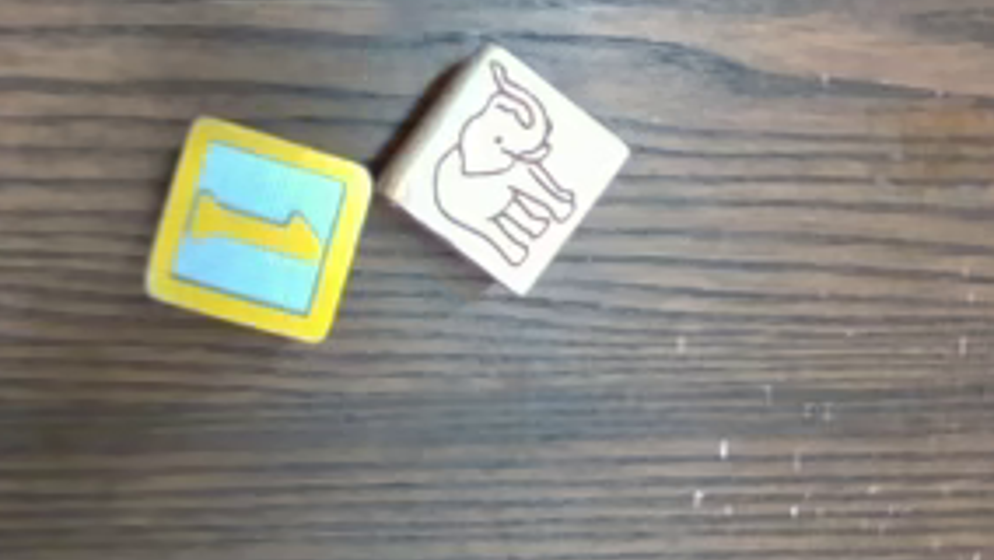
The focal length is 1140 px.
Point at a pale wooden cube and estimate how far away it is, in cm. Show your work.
Position in the image: (505, 162)
Edge pixels: (431, 113), (580, 224)
Span in the image = sqrt((580 - 431)**2 + (224 - 113)**2) = 186 px
True span ~ 3.0 cm
Distance = focal length * true span / span in the image = 1140 * 3.0 / 186 = 18.4 cm
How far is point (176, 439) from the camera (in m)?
0.209
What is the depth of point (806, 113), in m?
0.221
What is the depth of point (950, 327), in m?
0.228
